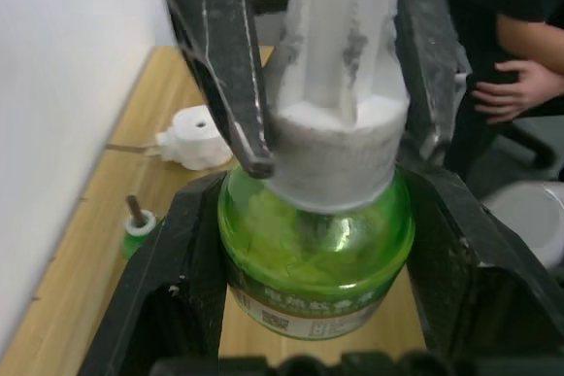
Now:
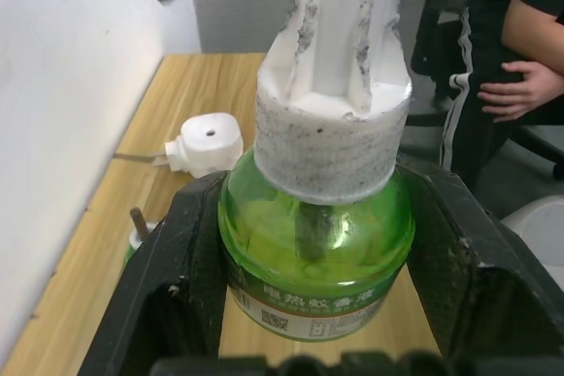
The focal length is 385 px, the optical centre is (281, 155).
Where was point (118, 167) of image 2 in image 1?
[112, 158]
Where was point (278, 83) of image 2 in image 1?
moved
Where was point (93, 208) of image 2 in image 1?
[88, 197]
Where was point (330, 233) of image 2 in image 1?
moved
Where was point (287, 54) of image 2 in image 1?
moved
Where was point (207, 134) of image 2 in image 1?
[197, 125]
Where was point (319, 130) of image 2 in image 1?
moved
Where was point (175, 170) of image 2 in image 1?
[167, 160]
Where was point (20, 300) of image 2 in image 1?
[21, 284]
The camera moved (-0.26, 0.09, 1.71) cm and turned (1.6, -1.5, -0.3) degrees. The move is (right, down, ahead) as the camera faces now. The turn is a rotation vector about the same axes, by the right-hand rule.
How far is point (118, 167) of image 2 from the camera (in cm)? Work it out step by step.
In image 1: (112, 158)
Lens distortion: small
Corrected for the turn = (112, 158) rotated by (-1.6, 1.5, 0.3) degrees = (124, 168)
Disparity in x = 124 - 118 = 6 px, too small to triangulate
Estimated depth ~ 36.5 cm
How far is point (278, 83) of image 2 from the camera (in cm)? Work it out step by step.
In image 1: it moved, so can't triangulate
Estimated depth ~ 6.1 cm
